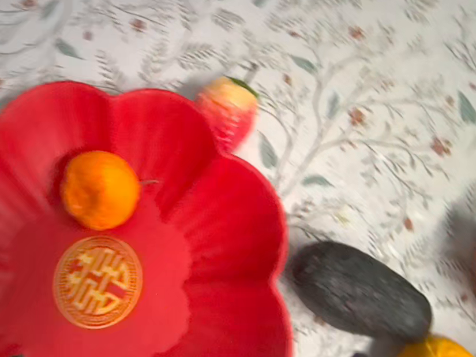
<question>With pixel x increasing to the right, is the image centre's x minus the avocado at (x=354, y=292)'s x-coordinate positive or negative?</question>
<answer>negative</answer>
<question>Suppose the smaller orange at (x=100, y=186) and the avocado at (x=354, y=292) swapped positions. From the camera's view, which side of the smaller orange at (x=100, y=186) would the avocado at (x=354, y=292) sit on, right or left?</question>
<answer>left</answer>
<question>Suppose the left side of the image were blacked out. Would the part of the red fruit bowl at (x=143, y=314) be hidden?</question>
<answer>yes</answer>
